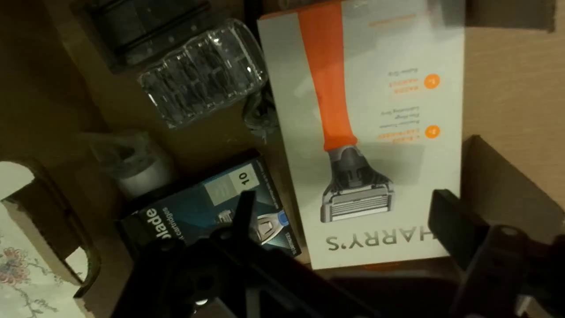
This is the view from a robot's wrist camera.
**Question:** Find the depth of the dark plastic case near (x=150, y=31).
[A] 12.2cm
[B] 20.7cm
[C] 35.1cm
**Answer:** B

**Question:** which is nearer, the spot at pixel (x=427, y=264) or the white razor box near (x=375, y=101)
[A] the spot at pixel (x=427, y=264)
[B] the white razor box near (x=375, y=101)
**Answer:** B

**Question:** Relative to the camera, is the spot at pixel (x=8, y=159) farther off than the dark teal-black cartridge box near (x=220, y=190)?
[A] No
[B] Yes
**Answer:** A

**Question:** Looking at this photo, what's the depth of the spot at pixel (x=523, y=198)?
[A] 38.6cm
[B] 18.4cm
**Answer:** B

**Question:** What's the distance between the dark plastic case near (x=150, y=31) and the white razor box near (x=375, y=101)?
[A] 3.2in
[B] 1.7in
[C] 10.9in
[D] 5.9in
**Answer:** D

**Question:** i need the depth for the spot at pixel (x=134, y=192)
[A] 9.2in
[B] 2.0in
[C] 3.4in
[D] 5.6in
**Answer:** A

